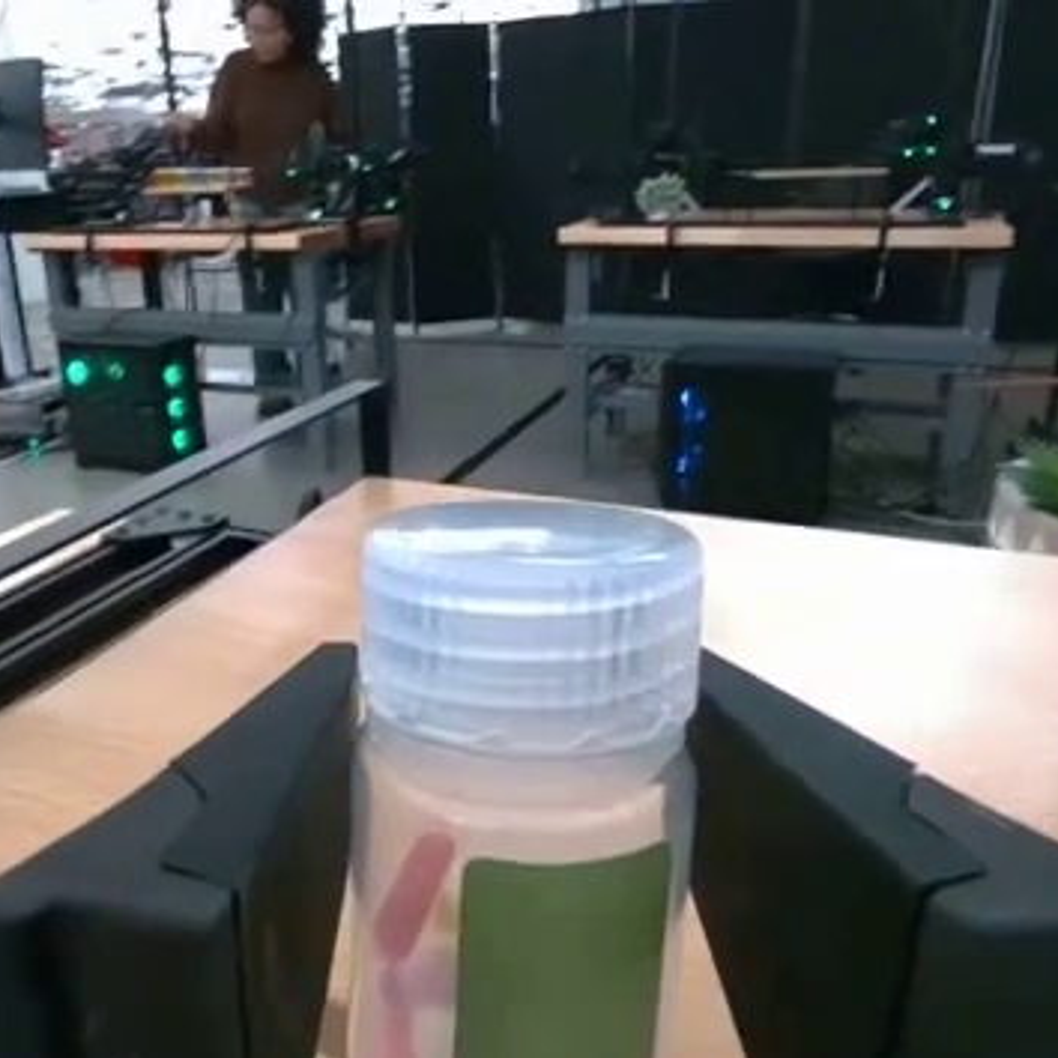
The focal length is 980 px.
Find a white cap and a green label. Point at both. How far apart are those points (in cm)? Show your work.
White cap: pixel (530, 596), depth ≈ 8.4 cm
Green label: pixel (563, 922), depth ≈ 8.5 cm
Gap across the image ≈ 2.9 cm
Depth gap = 8.5 − 8.4 = 0.1 cm
Distance = √(gap across the image² + depth gap²) = √(2.9² + 0.1²) = 2.9 cm
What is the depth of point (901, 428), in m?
2.866
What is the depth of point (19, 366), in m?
3.582
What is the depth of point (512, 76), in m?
3.477
